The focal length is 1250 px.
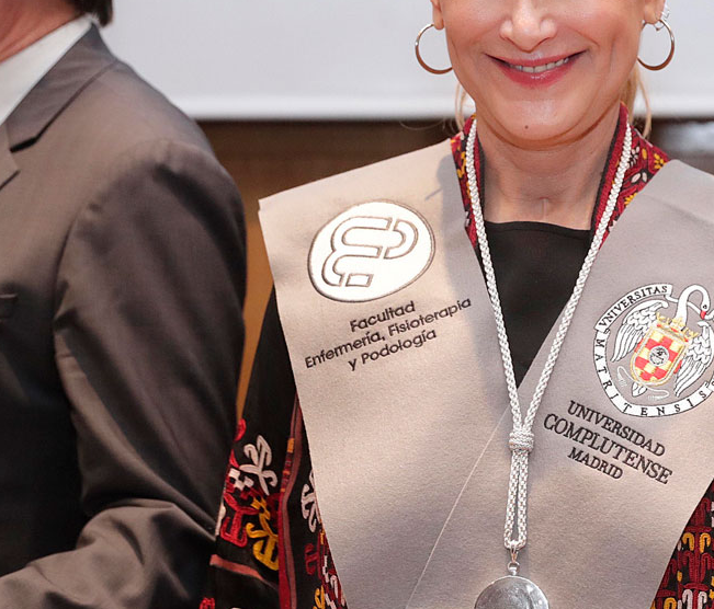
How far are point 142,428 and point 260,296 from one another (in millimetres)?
953

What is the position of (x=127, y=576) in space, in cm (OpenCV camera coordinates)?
(-22, 26, 120)

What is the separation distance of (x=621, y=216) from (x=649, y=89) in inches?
36.1

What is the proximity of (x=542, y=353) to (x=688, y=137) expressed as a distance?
108 cm

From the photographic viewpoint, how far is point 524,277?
1089mm

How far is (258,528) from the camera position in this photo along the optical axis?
3.63ft

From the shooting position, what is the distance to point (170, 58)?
2.09 m

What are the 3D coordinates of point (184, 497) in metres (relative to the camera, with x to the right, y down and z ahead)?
(-0.17, 0.19, 1.27)

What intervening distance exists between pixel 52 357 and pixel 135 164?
8.7 inches

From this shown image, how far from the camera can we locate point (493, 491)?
1.01 m

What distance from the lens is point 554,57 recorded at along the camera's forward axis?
103 cm

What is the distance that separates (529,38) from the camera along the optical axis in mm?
997

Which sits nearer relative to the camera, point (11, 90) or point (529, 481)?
point (529, 481)

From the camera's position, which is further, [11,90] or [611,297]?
[11,90]

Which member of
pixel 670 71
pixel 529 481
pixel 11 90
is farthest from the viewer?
pixel 670 71

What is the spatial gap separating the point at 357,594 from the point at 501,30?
0.47 m

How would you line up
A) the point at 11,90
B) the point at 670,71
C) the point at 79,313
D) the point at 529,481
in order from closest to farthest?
the point at 529,481
the point at 79,313
the point at 11,90
the point at 670,71

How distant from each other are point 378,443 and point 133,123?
53 centimetres

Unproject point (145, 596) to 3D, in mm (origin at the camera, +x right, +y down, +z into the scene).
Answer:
(-200, 276, 1198)

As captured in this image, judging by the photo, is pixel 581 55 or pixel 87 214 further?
pixel 87 214

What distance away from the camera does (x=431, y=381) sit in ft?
3.50

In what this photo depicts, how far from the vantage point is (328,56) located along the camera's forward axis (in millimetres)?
2033

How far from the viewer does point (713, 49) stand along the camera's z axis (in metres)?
1.91
